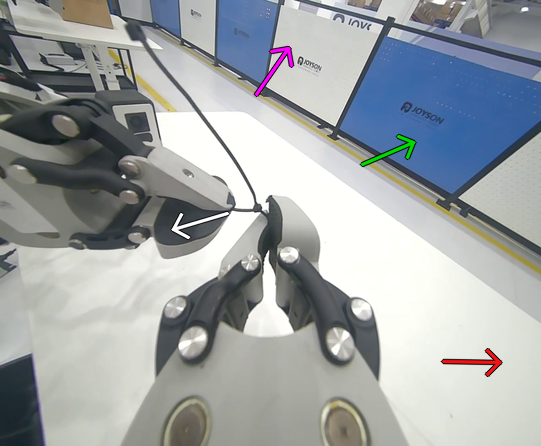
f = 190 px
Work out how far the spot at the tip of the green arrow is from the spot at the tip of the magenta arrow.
192.1 centimeters
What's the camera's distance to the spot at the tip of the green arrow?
187.1 centimeters
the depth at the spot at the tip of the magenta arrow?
238.8 centimeters
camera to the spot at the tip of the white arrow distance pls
10.4 centimeters
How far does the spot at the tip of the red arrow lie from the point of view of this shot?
27.0 centimeters
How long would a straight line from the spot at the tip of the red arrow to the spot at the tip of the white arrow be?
46.1 centimeters
